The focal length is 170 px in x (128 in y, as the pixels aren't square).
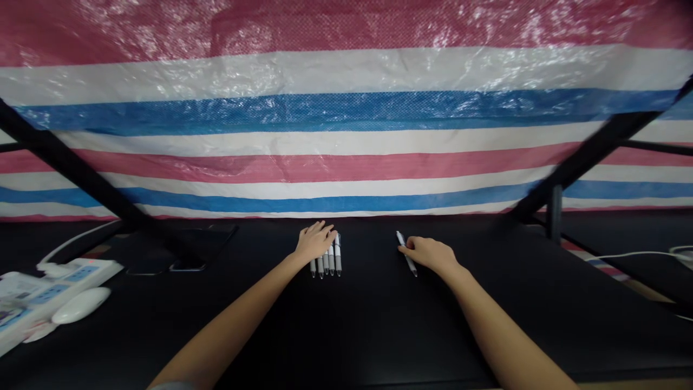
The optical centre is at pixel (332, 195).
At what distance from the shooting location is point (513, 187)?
0.449 meters

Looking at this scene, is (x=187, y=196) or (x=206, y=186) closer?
(x=206, y=186)

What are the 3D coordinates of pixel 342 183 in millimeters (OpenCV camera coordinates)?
(22, -34, 373)

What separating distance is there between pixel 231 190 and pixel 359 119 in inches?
12.93

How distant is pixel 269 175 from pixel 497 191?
576mm

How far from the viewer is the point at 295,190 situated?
38.3cm

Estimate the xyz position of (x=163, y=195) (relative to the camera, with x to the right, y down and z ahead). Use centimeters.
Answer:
(-43.5, -0.2, 43.7)

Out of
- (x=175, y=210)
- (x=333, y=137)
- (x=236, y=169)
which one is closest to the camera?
(x=333, y=137)

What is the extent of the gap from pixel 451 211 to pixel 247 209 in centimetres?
56.5

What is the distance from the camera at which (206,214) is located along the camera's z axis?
48.4 cm

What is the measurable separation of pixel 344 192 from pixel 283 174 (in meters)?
0.142

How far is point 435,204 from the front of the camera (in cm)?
45.2

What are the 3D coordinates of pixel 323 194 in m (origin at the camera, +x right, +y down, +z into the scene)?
(-0.021, -0.004, 0.393)

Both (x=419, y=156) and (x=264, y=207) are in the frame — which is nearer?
(x=419, y=156)

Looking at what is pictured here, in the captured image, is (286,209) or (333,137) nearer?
(333,137)

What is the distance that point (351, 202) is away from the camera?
1.377ft

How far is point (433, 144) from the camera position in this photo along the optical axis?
0.314 meters

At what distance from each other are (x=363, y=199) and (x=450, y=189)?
0.689ft

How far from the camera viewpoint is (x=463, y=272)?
0.289 m

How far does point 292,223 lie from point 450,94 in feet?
1.670

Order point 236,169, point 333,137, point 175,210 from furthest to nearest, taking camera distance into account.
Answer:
point 175,210, point 236,169, point 333,137

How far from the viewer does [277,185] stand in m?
0.373

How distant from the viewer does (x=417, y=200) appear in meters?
0.423
